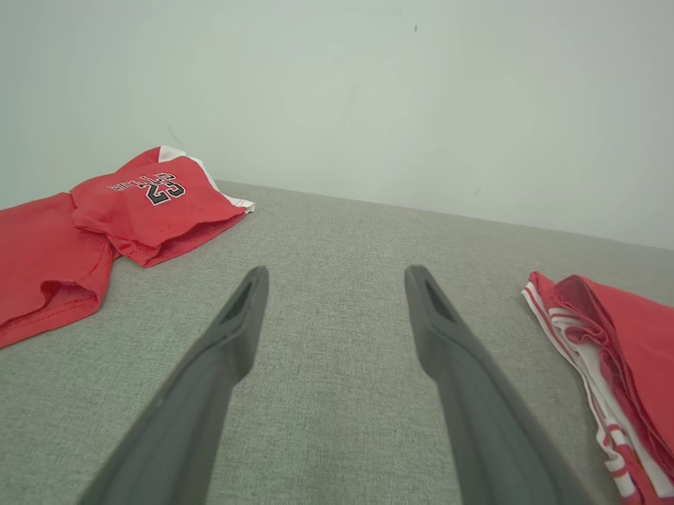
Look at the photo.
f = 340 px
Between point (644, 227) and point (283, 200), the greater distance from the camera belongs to point (644, 227).
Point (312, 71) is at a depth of fifty-eight centimetres.
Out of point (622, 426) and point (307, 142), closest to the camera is point (622, 426).
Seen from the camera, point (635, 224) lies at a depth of sixty-eight centimetres.
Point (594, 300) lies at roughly twenty-six centimetres from the camera.
